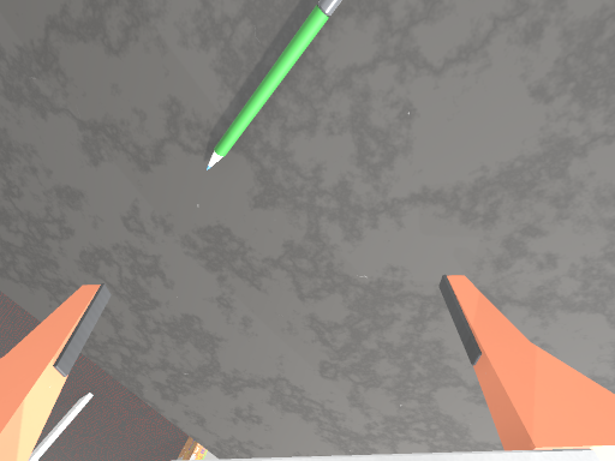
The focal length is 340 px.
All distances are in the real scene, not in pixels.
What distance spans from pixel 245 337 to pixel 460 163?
0.708 feet

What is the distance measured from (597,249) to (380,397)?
19.2cm

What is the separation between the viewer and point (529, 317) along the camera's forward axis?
0.682ft

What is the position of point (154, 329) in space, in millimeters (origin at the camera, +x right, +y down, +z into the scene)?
(-144, 93, 315)

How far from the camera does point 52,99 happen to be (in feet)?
0.71

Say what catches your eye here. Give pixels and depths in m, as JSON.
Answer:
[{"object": "pen", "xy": [275, 76], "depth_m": 0.167}]

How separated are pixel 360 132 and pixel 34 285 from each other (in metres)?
0.35

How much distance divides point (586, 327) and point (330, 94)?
0.667ft

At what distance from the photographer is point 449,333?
229 millimetres

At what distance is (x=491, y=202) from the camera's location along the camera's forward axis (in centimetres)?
17.9

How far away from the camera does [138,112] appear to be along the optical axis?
20.5 cm

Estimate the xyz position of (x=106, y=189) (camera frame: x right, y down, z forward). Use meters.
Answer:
(-0.146, -0.030, 0.243)

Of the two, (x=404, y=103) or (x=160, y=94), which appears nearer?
(x=404, y=103)

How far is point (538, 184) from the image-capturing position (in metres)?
0.17

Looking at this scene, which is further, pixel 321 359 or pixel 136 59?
pixel 321 359

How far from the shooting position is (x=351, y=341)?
25.7cm

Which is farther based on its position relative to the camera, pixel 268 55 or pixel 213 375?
pixel 213 375

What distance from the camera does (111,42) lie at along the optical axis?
0.19 metres
